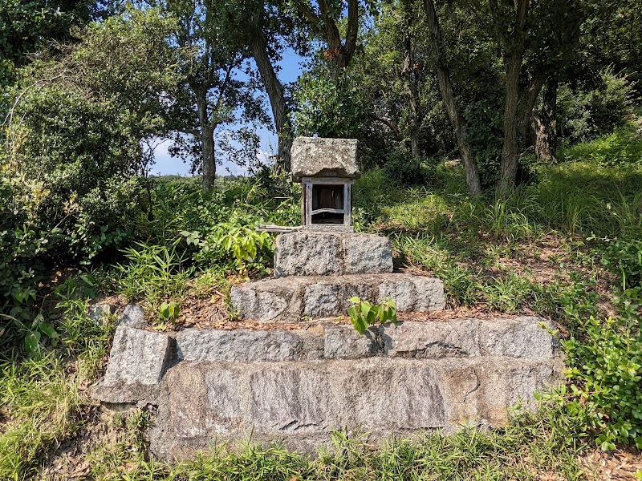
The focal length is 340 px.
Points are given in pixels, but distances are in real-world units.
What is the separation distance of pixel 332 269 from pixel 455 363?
4.84ft

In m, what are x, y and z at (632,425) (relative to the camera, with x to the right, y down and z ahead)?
(2.21, 1.31, 2.44)

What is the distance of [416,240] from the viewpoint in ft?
14.0

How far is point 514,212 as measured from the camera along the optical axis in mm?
4797

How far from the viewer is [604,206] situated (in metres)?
4.36

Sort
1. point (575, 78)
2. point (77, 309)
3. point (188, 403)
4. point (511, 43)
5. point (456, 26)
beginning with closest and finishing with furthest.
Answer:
1. point (188, 403)
2. point (77, 309)
3. point (511, 43)
4. point (456, 26)
5. point (575, 78)

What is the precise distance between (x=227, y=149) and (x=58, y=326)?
4.71 metres

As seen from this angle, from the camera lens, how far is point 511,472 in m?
2.41

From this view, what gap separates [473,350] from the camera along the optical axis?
3.05 m

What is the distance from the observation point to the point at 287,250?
3.64 m

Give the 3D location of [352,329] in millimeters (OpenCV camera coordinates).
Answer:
(281, 786, 3051)

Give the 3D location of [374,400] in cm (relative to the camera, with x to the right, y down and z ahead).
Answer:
(43, 129, 277)

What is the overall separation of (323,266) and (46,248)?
2.64 m

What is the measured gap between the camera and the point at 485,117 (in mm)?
5945

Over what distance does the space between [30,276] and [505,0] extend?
23.9 feet

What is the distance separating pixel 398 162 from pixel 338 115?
2.44 metres

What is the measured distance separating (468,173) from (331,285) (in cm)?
400

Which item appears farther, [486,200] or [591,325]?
[486,200]

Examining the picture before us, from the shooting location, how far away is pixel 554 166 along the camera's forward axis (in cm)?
816

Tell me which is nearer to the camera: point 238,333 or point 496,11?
point 238,333

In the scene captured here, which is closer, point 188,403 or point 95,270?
point 188,403

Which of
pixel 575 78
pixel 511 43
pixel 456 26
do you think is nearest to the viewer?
pixel 511 43

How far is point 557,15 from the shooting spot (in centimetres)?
525
